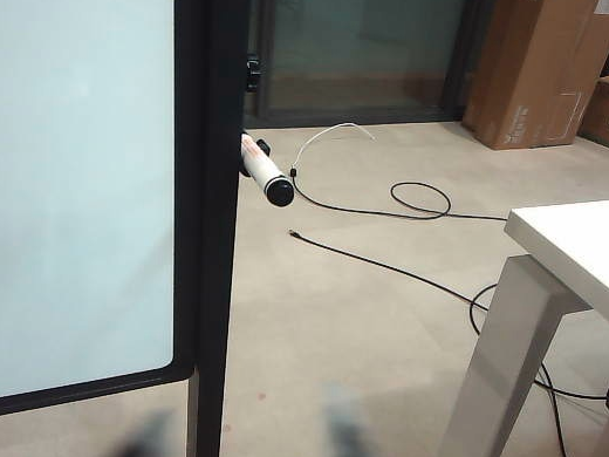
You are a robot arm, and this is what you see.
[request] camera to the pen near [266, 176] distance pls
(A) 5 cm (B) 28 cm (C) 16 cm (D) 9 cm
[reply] (B)
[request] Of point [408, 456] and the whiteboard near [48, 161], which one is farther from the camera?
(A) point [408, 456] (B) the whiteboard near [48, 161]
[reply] (A)
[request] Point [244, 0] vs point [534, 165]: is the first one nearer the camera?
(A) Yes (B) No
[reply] (A)
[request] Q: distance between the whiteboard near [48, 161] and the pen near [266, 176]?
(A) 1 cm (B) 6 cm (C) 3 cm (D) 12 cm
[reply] (D)
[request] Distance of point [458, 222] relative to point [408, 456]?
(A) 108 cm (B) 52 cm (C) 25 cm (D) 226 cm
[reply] (A)
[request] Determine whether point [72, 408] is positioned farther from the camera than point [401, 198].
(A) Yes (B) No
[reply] (B)
